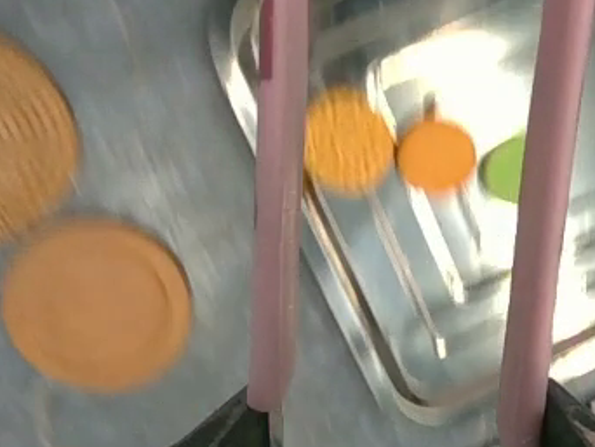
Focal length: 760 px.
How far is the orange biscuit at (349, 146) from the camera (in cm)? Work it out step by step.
Real size ≈ 5.1 cm
Edges: (349, 89), (349, 193)
Apparent size = 193 - 89 = 104 px
Distance = focal length * real size / apparent size = 760 * 5.1 / 104 = 37.3 cm
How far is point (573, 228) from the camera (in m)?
0.421
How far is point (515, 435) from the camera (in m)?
0.131
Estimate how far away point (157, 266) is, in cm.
37.6
